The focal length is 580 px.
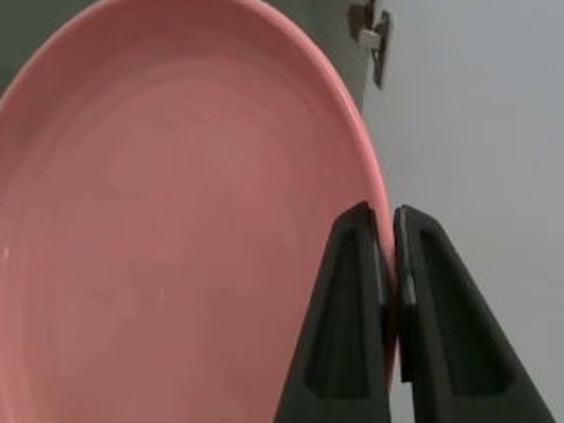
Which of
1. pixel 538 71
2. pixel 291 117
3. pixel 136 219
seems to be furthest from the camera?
pixel 538 71

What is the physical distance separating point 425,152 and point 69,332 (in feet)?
0.909

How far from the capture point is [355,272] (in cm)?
10.2

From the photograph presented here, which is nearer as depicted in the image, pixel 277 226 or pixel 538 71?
pixel 277 226

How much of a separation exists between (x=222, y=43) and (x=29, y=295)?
10.6 centimetres

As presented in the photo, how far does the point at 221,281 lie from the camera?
0.539ft

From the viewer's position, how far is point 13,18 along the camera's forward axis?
2.727 ft

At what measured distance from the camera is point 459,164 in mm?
349

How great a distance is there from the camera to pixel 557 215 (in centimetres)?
26.2

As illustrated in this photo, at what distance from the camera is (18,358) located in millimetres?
195

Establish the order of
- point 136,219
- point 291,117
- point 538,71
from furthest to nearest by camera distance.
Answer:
point 538,71
point 136,219
point 291,117

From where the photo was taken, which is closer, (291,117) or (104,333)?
(291,117)

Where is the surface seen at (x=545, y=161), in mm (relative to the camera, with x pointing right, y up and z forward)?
(128, 24, 267)

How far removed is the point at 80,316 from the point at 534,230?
21.4 centimetres

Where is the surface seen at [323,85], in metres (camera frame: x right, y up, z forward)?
(0.010, 0.028, 0.129)

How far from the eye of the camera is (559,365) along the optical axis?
26.9 centimetres

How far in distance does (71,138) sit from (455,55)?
243mm

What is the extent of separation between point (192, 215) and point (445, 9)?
257 mm

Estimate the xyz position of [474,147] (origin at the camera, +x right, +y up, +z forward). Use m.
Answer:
(0.114, 0.037, 0.329)

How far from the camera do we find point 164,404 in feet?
0.565

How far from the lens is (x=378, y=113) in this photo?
48.0 cm

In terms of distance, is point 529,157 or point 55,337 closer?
point 55,337
